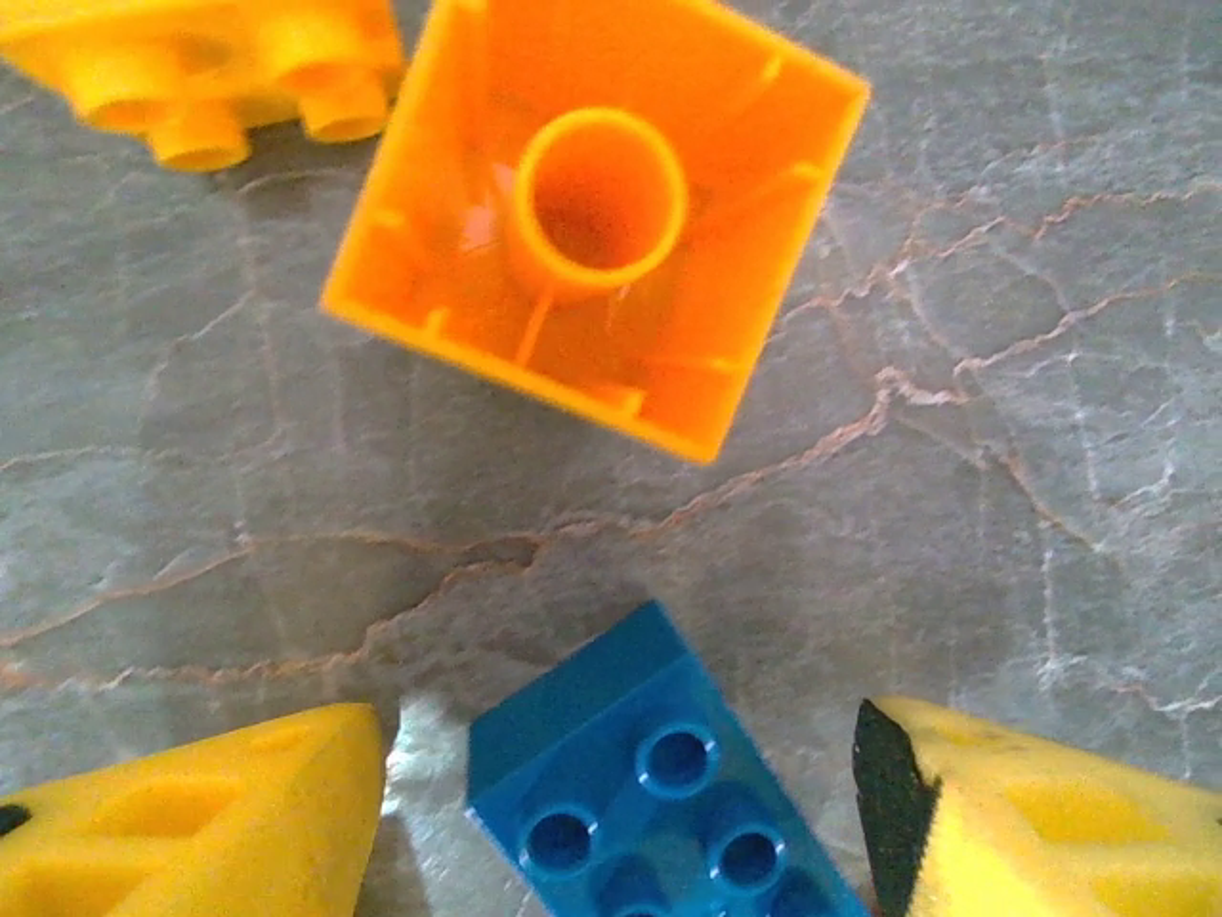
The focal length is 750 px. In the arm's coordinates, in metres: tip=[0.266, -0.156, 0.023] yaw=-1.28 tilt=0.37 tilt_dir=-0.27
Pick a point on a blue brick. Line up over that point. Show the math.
Blue brick: at (650, 803)
Spot straight below the gripper: (611, 738)
Offset right in the picture ≈ 0.003 m
Offset up in the picture ≈ -0.004 m
Picture right, in the arm's axes = (cos(yaw), sin(yaw)) = (cos(-1.28), sin(-1.28)) = (0.287, -0.958)
Picture up, in the arm's axes = (-sin(yaw), cos(yaw)) = (0.958, 0.287)
Move = offset right × picture right + offset up × picture up = 0.003 × (0.287, -0.958) + (-0.004) × (0.958, 0.287) = (-0.003, -0.004) m
New position = tip + move = (0.266, -0.156) + (-0.003, -0.004) = (0.263, -0.160) m
Distance to move = √((-0.003)² + (-0.004)²) = 0.005 m
Lined up before the move (within 0.02 m)? 0.005 < 0.02, so yes
